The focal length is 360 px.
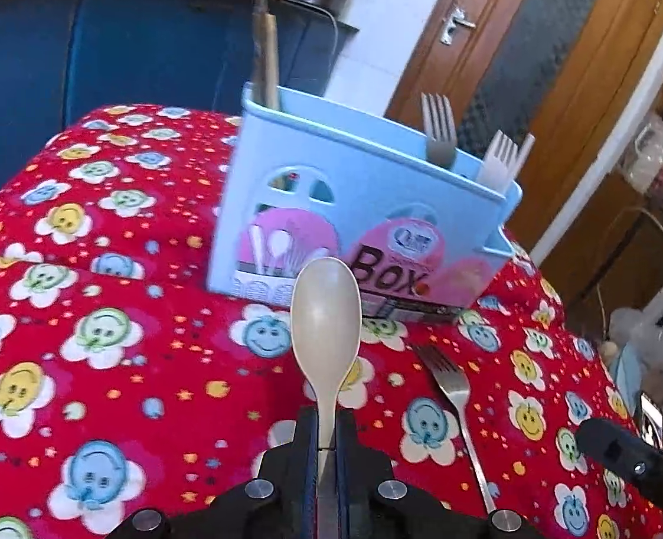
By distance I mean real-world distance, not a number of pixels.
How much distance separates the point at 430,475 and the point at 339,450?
88 mm

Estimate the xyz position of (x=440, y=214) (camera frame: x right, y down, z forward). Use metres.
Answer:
(0.057, -0.030, 0.184)

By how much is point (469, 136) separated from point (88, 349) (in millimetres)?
1535

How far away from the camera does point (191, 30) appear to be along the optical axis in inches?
25.36

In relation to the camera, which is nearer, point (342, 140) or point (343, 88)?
point (342, 140)

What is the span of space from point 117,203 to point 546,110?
1532 mm

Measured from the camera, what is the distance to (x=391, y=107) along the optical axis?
1430 mm

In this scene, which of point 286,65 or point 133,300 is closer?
point 133,300

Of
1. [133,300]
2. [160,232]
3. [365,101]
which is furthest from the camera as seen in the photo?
[365,101]

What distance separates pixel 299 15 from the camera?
0.957m

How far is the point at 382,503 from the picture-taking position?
6.7 centimetres

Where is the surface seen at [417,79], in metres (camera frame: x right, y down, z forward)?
(0.347, -0.794, 1.332)

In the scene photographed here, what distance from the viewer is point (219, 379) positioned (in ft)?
0.512

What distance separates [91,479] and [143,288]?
10.9 centimetres

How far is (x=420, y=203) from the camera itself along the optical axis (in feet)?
0.586

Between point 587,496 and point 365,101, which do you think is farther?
point 365,101

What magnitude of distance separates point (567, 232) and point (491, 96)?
0.631 m

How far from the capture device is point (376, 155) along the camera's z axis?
0.521ft

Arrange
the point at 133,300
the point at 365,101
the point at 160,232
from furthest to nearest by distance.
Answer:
the point at 365,101 > the point at 160,232 > the point at 133,300

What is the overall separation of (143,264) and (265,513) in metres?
0.188

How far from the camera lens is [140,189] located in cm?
25.2

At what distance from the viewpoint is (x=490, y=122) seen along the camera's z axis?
51.87 inches

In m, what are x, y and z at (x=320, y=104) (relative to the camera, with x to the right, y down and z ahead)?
(-0.006, -0.096, 0.197)
